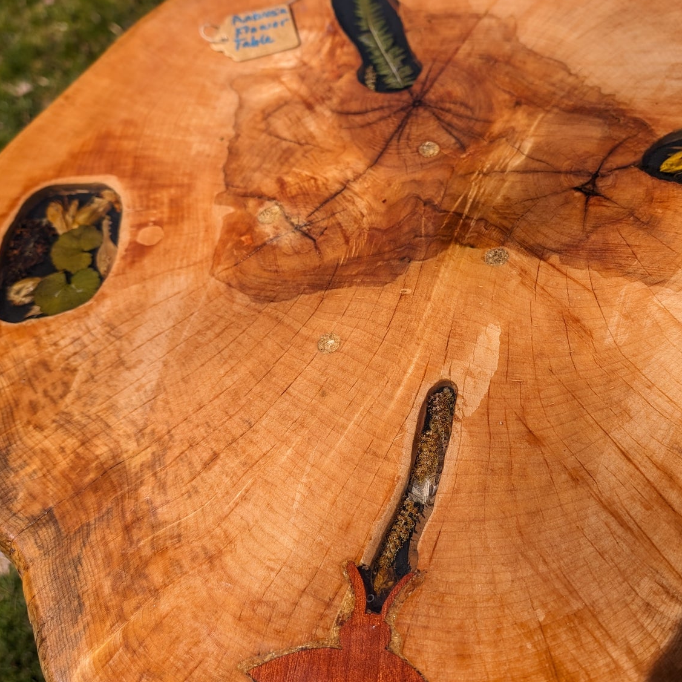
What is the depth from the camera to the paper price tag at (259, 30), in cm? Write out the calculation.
Edge pixels: (210, 44), (295, 25)
True size across the view ≈ 7.9 cm
Size in pixels = sqrt((295 - 210)^2 + (44 - 25)^2) = 87 px
Focal length ≈ 810 px
Depth = focal length * true size / size in pixels = 810 * 7.9 / 87 = 73.6 cm
